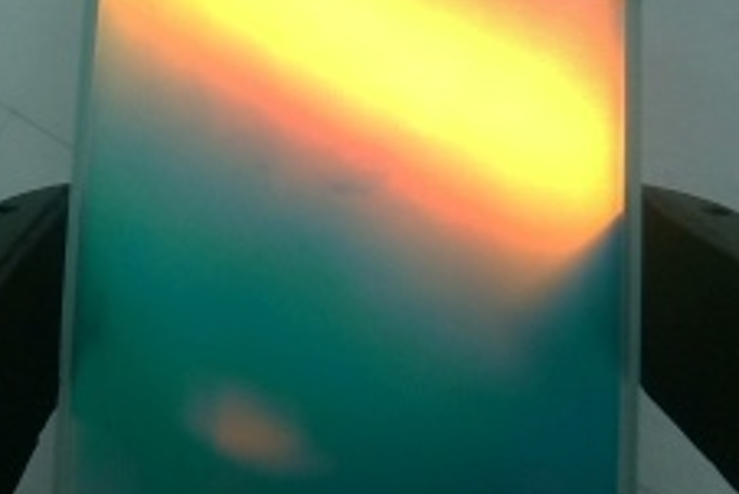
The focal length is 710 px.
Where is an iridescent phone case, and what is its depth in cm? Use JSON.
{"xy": [358, 129], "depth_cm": 8.4}
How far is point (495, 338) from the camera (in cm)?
8.2
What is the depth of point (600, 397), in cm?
8.1
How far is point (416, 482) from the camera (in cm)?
8.0
